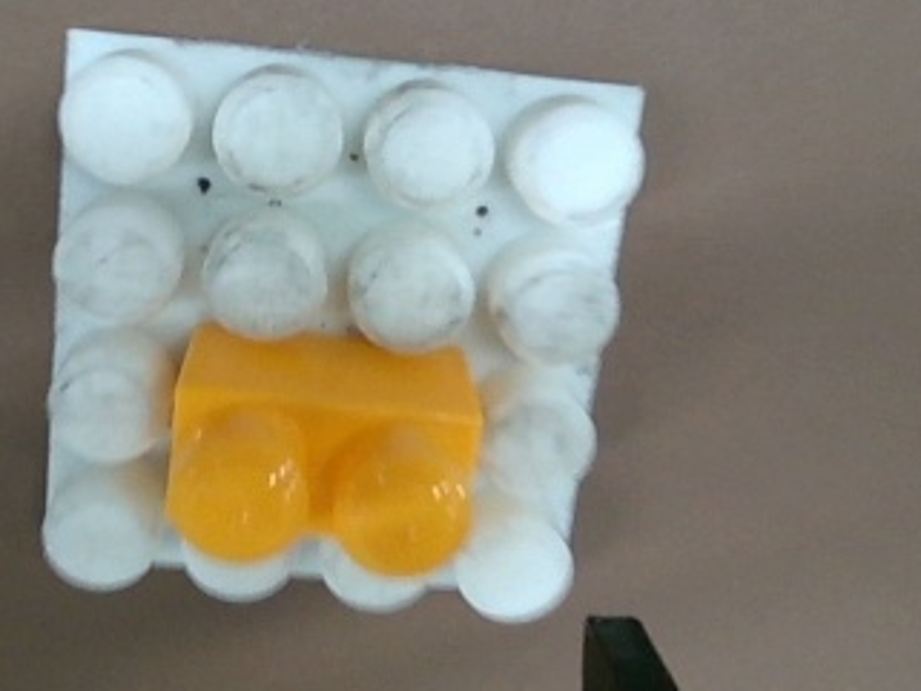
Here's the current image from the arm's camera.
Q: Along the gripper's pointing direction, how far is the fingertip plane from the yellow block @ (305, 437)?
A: That'd be 0.05 metres.
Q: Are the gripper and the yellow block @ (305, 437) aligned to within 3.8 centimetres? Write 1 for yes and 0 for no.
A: 1
